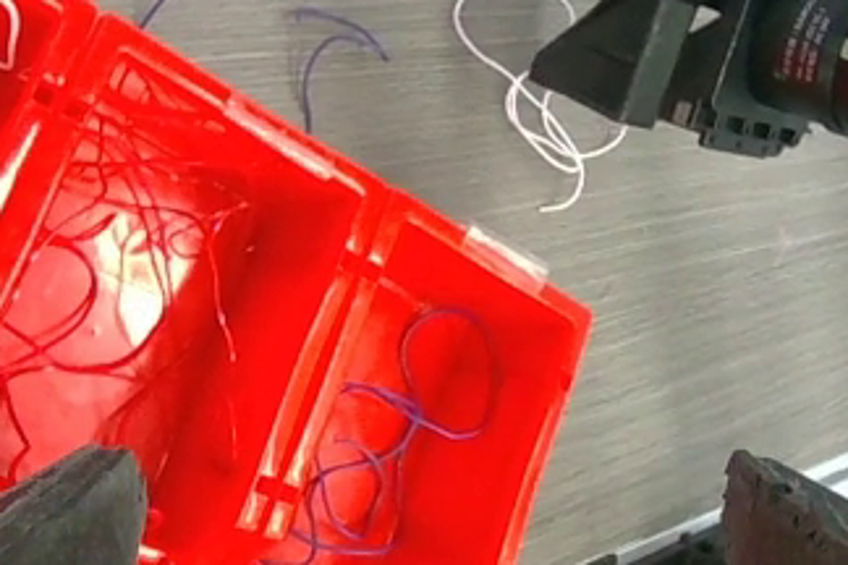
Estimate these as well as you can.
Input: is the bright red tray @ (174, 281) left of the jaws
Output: Yes
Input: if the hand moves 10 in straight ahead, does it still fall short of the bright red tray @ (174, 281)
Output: No
